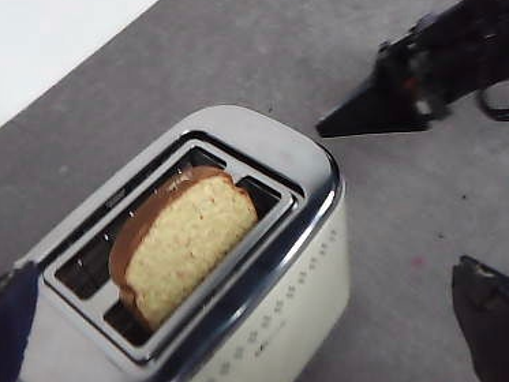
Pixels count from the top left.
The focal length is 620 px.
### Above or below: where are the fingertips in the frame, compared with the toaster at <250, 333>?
In the frame, the fingertips are above the toaster at <250, 333>.

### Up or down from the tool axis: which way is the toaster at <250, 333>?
It's down in the gripper's frame.

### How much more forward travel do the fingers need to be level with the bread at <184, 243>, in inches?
9.3 in or so.

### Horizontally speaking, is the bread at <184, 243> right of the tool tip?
No

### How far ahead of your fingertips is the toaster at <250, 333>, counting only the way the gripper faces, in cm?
Around 21.8 cm forward.

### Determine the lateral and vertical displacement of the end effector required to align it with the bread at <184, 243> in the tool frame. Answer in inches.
The gripper should go 1.5 in left and 4.7 in down.

